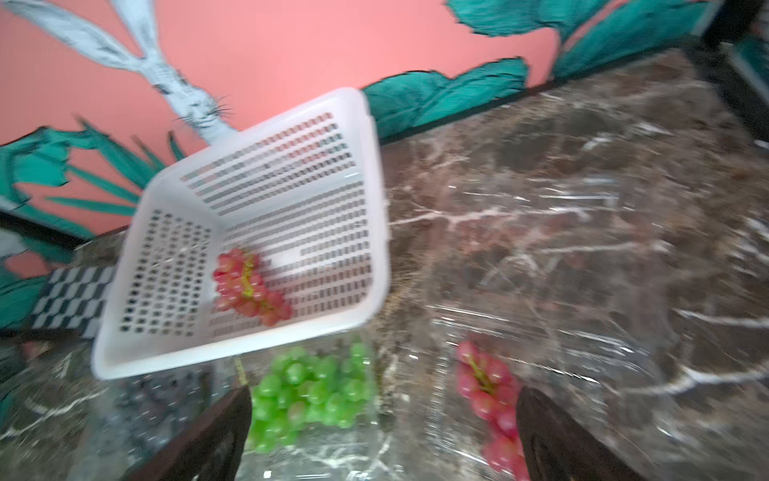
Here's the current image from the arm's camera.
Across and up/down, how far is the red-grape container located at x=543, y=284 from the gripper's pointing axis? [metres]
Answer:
Right: 0.160 m, then down: 0.063 m.
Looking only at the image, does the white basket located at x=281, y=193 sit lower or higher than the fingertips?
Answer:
Higher.
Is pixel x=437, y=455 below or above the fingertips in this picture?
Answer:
Below.
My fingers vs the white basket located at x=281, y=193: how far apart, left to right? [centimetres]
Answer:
Left: 15.5 cm.
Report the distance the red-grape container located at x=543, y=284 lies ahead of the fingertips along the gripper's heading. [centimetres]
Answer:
16.4 cm.
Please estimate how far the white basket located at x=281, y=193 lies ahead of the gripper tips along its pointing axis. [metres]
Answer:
0.341 m.
